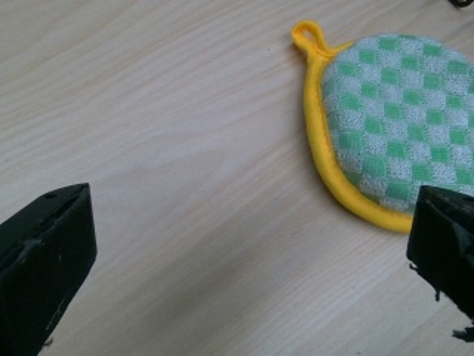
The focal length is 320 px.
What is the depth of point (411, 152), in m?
0.161
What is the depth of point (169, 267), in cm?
16.1
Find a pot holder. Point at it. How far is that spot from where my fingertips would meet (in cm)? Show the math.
Where the fingertips would meet: at (249, 199), depth ≈ 11.4 cm
Pot holder: at (419, 123), depth ≈ 16.7 cm
Ahead = object depth - fingertip depth = 16.7 - 11.4 = 5.3 cm
Right of the fingertips ≈ 9.4 cm
Down from the fingertips ≈ -3.6 cm
Straight-line distance = √(ahead² + right² + down²) = √(5.3² + 9.4² + (-3.6)²) = 11.4 cm
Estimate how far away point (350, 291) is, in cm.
16.6
